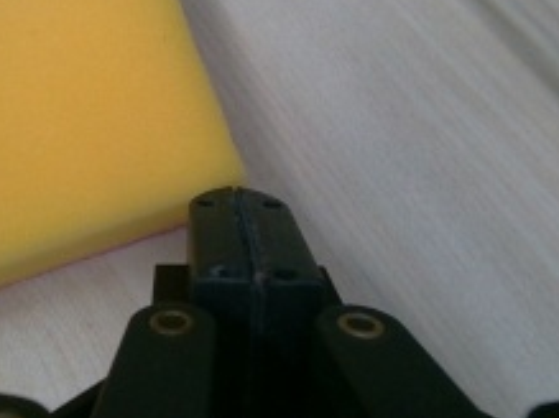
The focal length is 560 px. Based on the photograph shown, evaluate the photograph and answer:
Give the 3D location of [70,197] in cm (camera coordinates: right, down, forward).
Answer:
(-3.9, -0.2, 9.9)

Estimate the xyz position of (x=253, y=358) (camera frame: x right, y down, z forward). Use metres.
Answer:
(-0.004, 0.021, 0.078)

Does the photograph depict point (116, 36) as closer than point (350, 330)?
No

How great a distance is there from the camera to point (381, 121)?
5.43 inches

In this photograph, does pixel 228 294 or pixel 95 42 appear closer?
pixel 228 294

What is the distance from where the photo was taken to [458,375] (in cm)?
13.0

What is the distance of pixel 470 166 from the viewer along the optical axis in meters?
0.138

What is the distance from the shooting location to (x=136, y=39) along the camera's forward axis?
10.5 centimetres

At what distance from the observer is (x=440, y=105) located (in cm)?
14.0

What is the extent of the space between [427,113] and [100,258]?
8.5 centimetres

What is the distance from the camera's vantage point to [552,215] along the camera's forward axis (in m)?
0.138

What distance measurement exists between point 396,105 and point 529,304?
53 millimetres

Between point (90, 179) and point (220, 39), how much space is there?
57 mm

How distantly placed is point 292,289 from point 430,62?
0.087 m

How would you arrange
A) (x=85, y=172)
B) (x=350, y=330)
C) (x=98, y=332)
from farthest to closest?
(x=98, y=332)
(x=85, y=172)
(x=350, y=330)

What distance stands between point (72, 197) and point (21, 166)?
0.012 m

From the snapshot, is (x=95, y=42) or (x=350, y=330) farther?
(x=95, y=42)

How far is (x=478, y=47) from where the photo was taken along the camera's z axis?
0.469ft

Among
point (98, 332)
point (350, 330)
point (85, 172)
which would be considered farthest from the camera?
point (98, 332)

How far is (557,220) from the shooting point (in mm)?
138

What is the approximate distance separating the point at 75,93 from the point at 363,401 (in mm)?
77

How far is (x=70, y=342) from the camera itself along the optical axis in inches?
4.79

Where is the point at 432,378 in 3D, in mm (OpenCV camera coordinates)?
(16, 18, 65)
